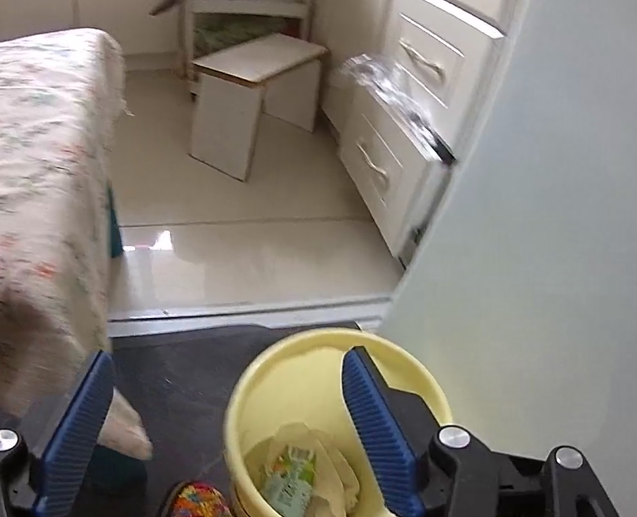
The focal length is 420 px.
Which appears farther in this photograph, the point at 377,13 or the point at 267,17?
the point at 267,17

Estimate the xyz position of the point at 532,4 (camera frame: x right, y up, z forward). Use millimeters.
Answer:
(199, 211, 281)

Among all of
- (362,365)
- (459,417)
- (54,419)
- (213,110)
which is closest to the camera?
(54,419)

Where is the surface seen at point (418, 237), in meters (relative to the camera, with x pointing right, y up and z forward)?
(0.189, 0.038, 0.776)

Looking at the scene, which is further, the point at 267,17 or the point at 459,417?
the point at 267,17

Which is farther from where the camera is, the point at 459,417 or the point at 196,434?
the point at 196,434

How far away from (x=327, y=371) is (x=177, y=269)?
0.424 m

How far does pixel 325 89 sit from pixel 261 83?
1.071 feet

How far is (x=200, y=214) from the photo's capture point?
86.6 cm

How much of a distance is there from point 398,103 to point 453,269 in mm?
387

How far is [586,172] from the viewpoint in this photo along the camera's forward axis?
272 millimetres

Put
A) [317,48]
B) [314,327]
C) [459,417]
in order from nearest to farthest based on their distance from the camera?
[459,417] < [314,327] < [317,48]

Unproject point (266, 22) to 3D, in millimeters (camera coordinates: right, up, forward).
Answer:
(-124, 694, 1095)

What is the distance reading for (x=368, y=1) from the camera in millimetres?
812

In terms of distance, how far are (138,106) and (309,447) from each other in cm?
108.7

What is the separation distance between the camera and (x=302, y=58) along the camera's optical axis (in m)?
0.948

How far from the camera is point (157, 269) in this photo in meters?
0.742

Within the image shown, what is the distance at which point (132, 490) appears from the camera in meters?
0.464

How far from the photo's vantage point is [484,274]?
1.305 ft

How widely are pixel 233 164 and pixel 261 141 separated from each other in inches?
7.27

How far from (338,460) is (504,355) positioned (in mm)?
288

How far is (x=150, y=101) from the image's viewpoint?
1.170 m

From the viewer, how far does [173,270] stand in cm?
74.8
